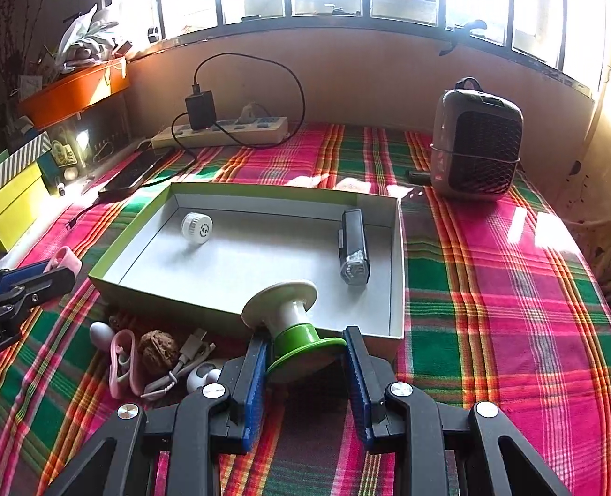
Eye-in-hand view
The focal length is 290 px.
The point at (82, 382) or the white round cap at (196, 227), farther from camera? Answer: The white round cap at (196, 227) is more distant.
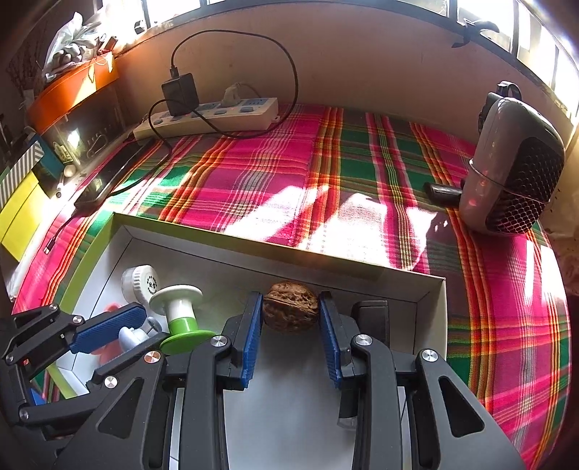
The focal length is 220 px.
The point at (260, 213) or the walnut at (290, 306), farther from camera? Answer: The point at (260, 213) is more distant.
